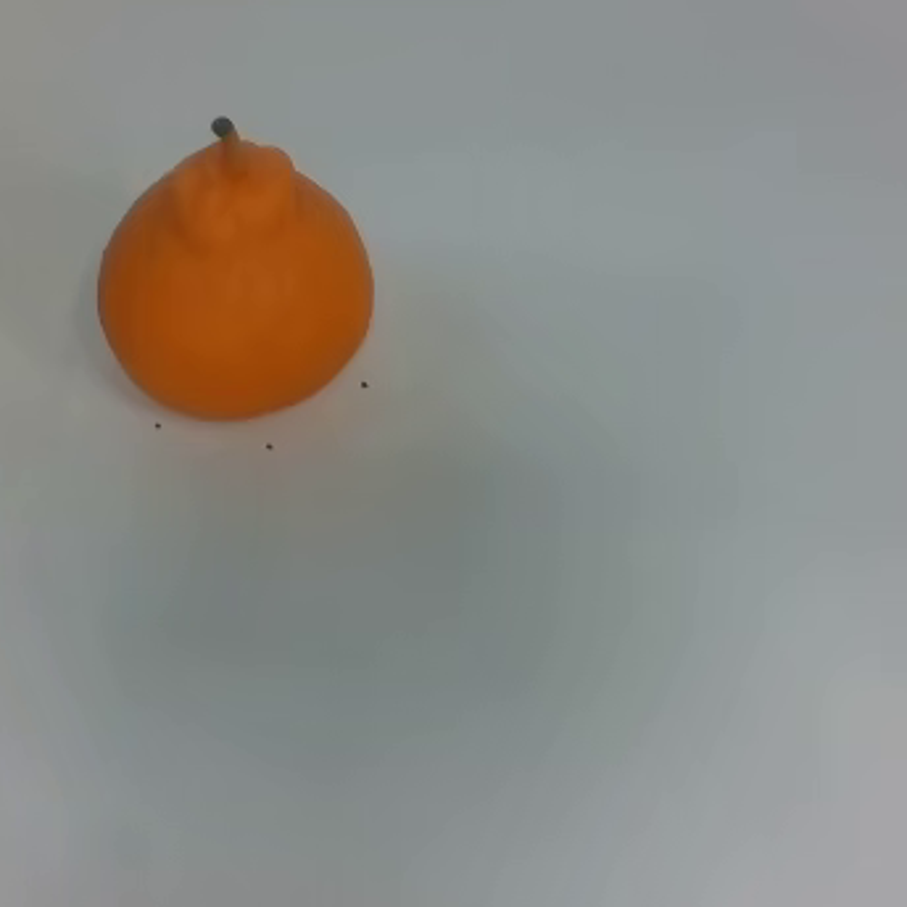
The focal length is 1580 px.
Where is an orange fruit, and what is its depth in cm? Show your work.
Position in the image: (233, 283)
Edges: (137, 385), (327, 195)
Span in pixels = √((327 - 137)² + (385 - 195)²) = 269 px
Actual span ≈ 8.0 cm
Depth = focal length · actual span / span in pixels = 1580 · 8.0 / 269 = 47.0 cm
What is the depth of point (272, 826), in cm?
40.3
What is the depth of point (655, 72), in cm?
60.6
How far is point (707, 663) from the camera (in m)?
0.428
